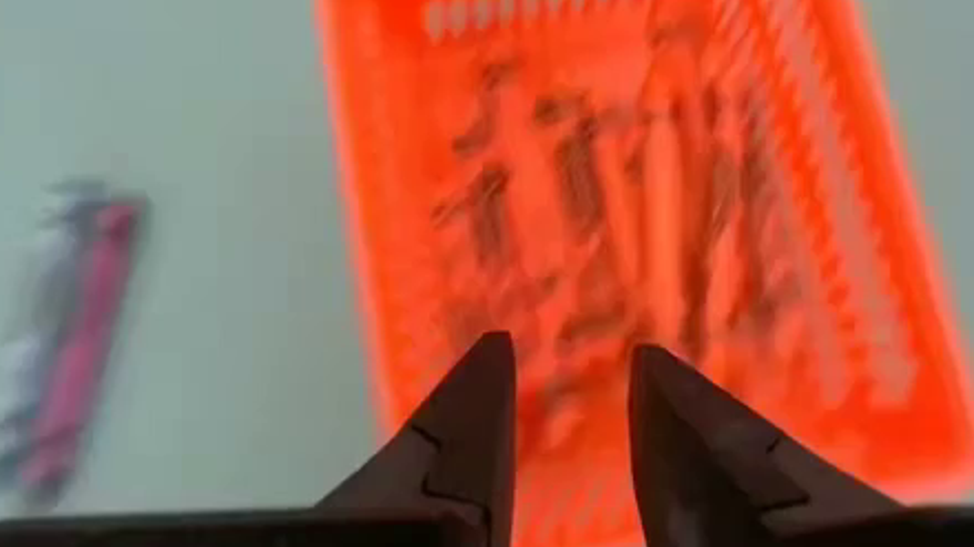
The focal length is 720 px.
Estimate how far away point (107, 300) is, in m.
0.204
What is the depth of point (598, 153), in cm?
19.8
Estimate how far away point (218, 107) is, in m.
0.214
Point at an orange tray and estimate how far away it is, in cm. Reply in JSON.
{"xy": [625, 176], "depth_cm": 19.6}
